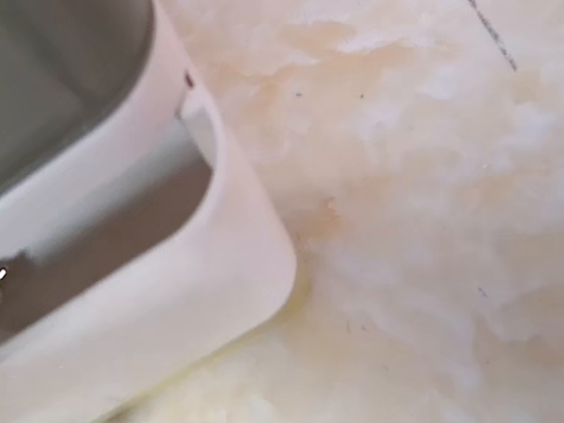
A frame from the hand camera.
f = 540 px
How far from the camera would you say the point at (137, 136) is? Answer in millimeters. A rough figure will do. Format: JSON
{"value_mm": 72}
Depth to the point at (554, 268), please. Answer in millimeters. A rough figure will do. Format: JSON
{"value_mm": 196}
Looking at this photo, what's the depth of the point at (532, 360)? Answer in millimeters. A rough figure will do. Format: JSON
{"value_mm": 189}
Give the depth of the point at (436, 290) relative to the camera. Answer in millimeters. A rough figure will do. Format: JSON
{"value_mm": 198}
